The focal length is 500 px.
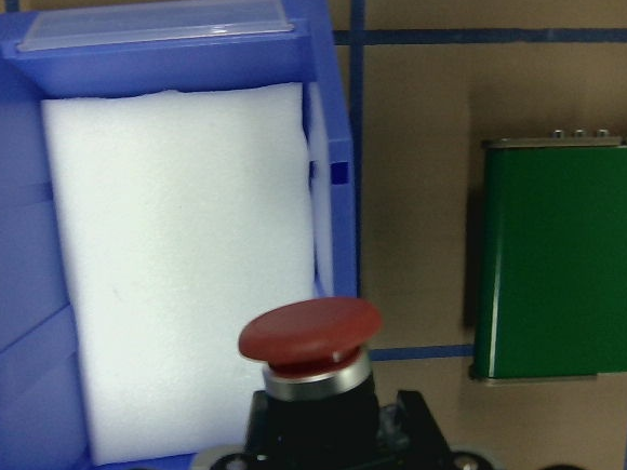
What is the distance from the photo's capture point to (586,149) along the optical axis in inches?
12.27

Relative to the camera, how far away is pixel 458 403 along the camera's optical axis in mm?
413

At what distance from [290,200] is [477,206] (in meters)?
0.149

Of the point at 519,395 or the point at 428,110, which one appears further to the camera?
the point at 519,395

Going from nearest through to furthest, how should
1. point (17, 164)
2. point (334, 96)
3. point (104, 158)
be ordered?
point (334, 96)
point (17, 164)
point (104, 158)

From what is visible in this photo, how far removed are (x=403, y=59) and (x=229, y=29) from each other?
0.453 ft

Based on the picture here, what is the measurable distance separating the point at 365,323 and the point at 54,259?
24.8 centimetres

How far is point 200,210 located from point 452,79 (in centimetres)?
20.5

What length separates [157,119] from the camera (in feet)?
1.044

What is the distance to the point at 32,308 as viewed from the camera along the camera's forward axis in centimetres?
30.1

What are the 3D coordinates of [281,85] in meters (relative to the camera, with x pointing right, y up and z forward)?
(-0.020, 0.095, 0.321)

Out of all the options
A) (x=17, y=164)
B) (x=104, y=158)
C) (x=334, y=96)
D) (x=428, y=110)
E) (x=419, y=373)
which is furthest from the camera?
(x=419, y=373)

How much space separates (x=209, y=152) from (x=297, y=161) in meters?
0.057

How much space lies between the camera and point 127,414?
0.351 metres

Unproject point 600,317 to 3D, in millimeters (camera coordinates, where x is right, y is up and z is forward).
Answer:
(187, -54, 329)

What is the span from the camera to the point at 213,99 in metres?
0.317

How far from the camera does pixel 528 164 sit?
31.0 cm

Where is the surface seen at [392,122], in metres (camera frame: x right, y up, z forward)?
(0.058, 0.082, 0.370)

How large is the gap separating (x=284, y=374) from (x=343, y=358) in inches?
0.71

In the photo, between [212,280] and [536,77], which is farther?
[536,77]

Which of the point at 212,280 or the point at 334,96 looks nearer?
the point at 334,96

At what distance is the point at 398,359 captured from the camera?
0.400 m

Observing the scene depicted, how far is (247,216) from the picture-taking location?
0.330 meters
